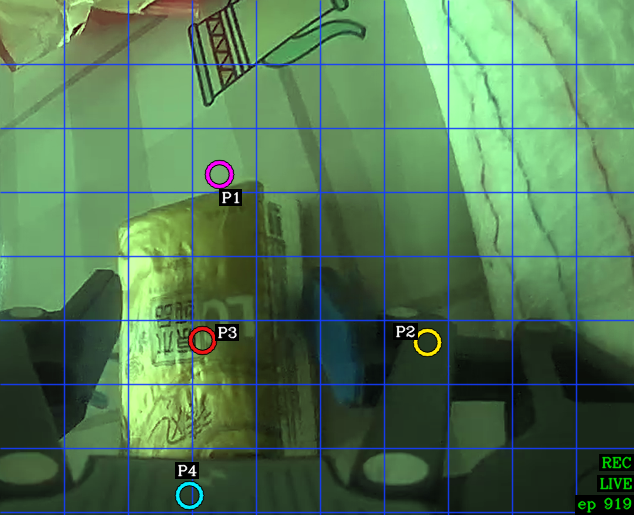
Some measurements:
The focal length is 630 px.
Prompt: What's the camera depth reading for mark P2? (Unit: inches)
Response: 3.6

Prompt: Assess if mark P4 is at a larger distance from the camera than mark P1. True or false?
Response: False

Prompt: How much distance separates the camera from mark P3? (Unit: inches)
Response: 5.9

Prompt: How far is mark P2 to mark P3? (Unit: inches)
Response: 2.8

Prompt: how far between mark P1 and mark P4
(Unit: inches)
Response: 5.8

